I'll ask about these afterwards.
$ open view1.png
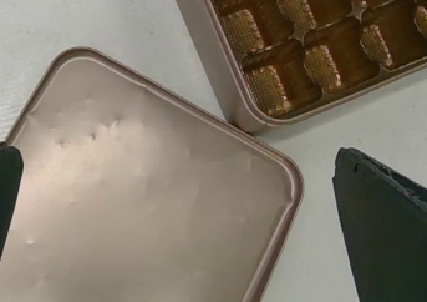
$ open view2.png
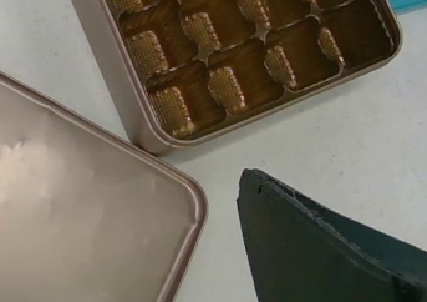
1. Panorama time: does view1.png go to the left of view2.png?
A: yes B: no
A
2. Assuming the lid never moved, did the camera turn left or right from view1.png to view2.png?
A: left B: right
B
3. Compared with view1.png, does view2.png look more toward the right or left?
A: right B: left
A
